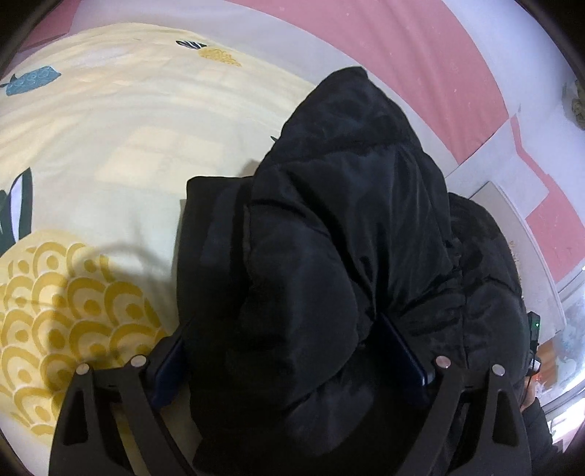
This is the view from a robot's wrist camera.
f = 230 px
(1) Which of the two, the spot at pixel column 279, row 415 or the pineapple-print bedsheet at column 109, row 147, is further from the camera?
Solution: the pineapple-print bedsheet at column 109, row 147
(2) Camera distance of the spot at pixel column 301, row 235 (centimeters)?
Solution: about 8.0 cm
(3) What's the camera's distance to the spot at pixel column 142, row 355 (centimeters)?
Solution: about 6.9 cm
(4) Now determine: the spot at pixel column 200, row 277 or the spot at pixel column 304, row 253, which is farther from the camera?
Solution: the spot at pixel column 200, row 277
